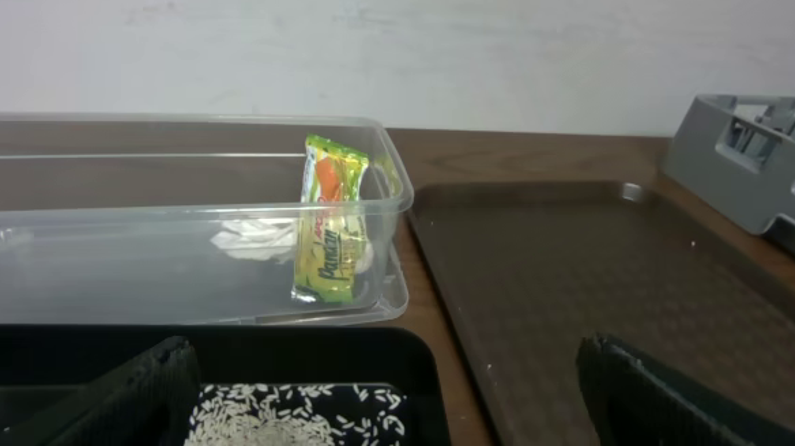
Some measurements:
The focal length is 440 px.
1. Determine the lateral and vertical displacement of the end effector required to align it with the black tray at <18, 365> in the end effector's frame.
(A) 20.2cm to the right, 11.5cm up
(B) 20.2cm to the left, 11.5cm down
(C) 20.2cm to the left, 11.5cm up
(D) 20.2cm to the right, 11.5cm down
B
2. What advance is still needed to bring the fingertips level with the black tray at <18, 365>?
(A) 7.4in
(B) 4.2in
B
